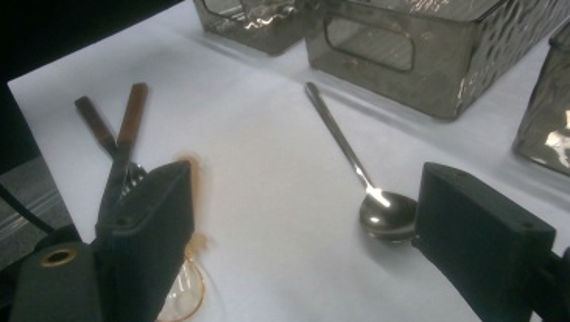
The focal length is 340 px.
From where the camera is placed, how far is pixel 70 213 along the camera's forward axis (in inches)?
9.92

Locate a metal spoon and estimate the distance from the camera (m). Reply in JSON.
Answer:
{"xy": [349, 154], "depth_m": 0.245}

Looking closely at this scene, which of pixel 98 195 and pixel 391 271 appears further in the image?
pixel 98 195

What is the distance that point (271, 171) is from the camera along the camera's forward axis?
0.810 feet

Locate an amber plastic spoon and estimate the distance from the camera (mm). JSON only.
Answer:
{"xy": [184, 291], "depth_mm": 193}

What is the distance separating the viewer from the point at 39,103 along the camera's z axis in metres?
0.382

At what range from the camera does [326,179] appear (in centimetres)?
23.4

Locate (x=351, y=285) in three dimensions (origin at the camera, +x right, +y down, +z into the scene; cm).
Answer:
(3.5, 6.6, 18.1)

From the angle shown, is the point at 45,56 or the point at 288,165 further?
the point at 45,56

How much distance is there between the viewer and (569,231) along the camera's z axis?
0.182 meters

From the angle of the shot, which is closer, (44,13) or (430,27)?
(430,27)

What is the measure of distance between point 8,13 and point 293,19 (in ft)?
3.573

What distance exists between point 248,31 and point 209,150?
161 millimetres

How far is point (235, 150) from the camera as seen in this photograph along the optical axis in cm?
27.0

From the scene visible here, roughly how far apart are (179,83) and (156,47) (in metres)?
0.112

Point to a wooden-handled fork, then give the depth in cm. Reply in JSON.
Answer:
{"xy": [131, 119], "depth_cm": 31.2}

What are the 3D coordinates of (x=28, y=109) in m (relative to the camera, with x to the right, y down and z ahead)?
(-0.293, -0.059, 0.374)

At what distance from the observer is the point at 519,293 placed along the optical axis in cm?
7.1

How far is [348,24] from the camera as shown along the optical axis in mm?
263

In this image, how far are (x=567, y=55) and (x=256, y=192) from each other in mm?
185
